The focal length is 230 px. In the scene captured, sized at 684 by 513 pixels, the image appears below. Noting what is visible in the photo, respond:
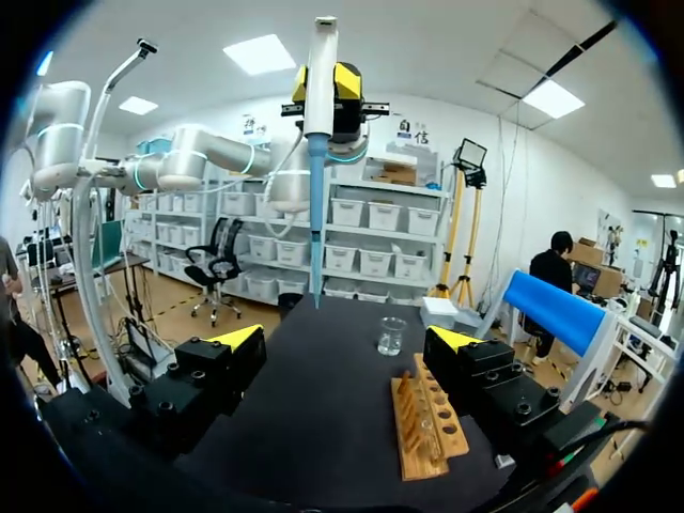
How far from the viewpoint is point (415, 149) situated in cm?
228.5

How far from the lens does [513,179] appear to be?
215.8 centimetres

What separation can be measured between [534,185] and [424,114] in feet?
5.694

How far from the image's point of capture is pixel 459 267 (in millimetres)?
2356

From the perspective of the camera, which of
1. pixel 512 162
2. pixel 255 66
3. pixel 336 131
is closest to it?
pixel 336 131

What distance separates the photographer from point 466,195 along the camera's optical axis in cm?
225.0

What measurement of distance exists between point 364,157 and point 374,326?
1.631 meters

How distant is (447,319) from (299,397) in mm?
516

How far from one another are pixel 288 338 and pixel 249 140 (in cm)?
280.6

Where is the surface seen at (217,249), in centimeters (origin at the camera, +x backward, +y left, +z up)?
(-198.1, 128.1, -0.1)

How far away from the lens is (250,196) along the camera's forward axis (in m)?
2.099

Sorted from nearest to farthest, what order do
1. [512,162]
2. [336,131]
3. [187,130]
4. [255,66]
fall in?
[336,131], [187,130], [255,66], [512,162]

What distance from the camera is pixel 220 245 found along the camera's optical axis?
1.953m

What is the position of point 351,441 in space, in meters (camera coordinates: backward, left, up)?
(-0.257, -0.007, -0.301)

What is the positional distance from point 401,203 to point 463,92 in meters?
1.543

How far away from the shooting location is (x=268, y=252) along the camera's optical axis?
2.113 metres

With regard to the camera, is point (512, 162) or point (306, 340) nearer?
point (306, 340)

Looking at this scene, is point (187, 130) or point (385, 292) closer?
point (187, 130)

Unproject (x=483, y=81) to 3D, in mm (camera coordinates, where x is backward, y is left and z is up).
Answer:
(-1480, -1385, 1695)

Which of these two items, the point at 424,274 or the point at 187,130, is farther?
the point at 424,274

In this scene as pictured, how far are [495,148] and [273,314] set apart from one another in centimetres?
322.8

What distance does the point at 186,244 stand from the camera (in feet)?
7.521

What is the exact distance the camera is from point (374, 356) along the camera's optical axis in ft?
1.676
